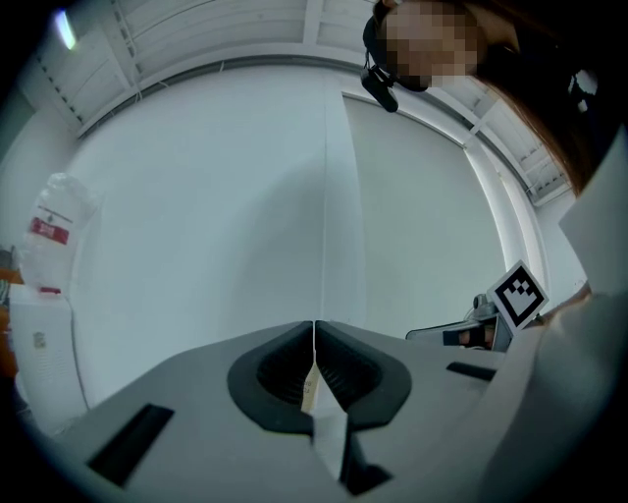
Input: what is distance of the spot at pixel (x=330, y=245) to the camera
Roughly is fine.
Output: 0.33 m.
Input: So which is further, the spot at pixel (x=294, y=188) or the spot at pixel (x=329, y=130)?
Output: The spot at pixel (x=329, y=130).
Input: Answer this for the image: the spot at pixel (x=445, y=255) closer to the camera than the spot at pixel (x=244, y=324)?
Output: No.
Input: How much extra depth does the spot at pixel (x=405, y=212) have over the spot at pixel (x=331, y=255)? Roughly is fine.
Output: 0.29 m.
Input: distance from the spot at pixel (x=445, y=255) to the spot at pixel (x=405, y=212)? Roughly is fine.
Output: 0.30 m.
